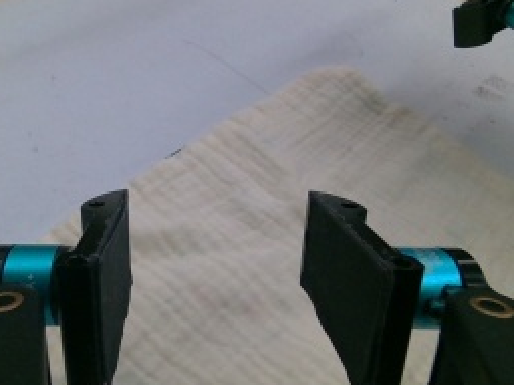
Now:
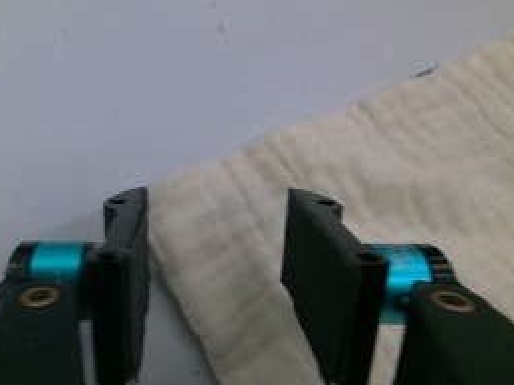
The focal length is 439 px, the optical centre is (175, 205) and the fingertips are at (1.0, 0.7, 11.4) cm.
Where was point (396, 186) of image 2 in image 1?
[152, 234]
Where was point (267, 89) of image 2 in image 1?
[68, 186]
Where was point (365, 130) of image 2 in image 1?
[135, 199]
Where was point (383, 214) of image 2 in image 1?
[147, 253]
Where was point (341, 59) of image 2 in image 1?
[118, 155]
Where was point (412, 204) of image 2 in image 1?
[165, 242]
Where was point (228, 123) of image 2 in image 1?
[43, 215]
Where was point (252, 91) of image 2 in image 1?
[59, 189]
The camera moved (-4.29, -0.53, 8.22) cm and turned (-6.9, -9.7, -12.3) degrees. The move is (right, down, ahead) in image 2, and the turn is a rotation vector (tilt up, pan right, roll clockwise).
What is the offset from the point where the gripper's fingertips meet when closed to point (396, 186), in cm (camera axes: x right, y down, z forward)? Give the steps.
In image 1: (152, 234)
Lens distortion: small
Without the rotation = (152, 234) rotated by (6.9, 9.7, 12.3) degrees = (226, 184)
Shift in x = 226 - 396 = -170 px
Pixels from centre = 226 - 175 = 51 px
Depth = (focal length × move right - pixels from centre × move ahead) / shift = (439 × (-4.29) - 51 × 8.22) / (-170) = (-1883.31 - 419.22) / (-170) = -2302.53 / (-170) = 13.5 cm
Right of the camera = (x - centre x) × depth / focal length = (396 - 175) × 13.5 / 439 = 6.8 cm
Down from the camera = (y - centre y) × depth / focal length = (186 - 205) × 13.5 / 439 = -0.6 cm
From the fingertips = (right, down, depth) - fingertips = (6.8, -0.6, 13.5) - (1.0, 0.7, 11.4) = (5.8, -1.3, 2.1) cm
Would the fingertips close on that exact spot? no
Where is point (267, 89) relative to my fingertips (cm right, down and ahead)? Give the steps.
In image 1: (68, 186)
Lens distortion: small
Without the rotation = (68, 186) rotated by (6.9, 9.7, 12.3) degrees = (155, 120)
Shift in x = 155 - 267 = -112 px
Pixels from centre = 155 - 175 = -20 px
Depth = (focal length × move right - pixels from centre × move ahead) / shift = (439 × (-4.29) - (-20) × 8.22) / (-112) = (-1883.31 - (-164.4)) / (-112) = -1718.91 / (-112) = 15.3 cm
Right of the camera = (x - centre x) × depth / focal length = (267 - 175) × 15.3 / 439 = 3.2 cm
Down from the camera = (y - centre y) × depth / focal length = (89 - 205) × 15.3 / 439 = -4.0 cm
From the fingertips = (right, down, depth) - fingertips = (3.2, -4.0, 15.3) - (1.0, 0.7, 11.4) = (2.2, -4.7, 3.9) cm
Would the fingertips close on that exact spot? no
